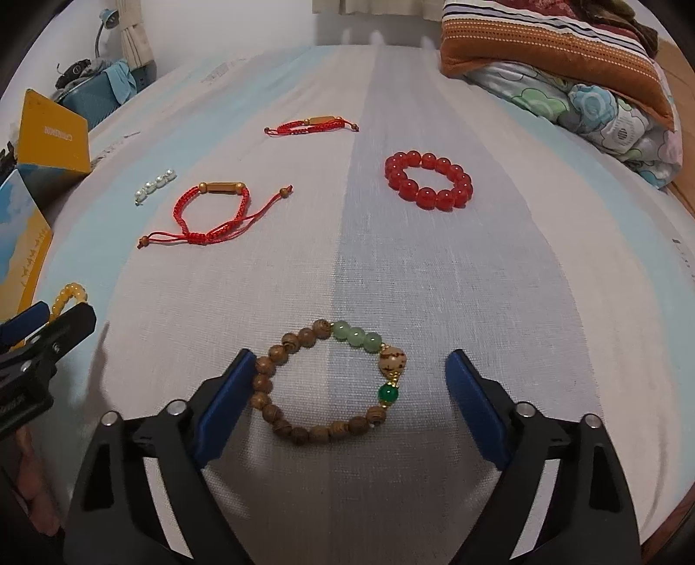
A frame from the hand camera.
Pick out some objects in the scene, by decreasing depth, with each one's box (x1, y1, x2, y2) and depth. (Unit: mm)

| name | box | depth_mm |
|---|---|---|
| red braided cord bracelet | [264, 116, 359, 136] | 251 |
| white pearl hair clip | [135, 170, 177, 206] | 182 |
| red bead bracelet | [385, 150, 473, 211] | 165 |
| red braided cord bracelet | [137, 183, 293, 249] | 149 |
| brown wooden bead bracelet | [251, 319, 407, 445] | 104 |

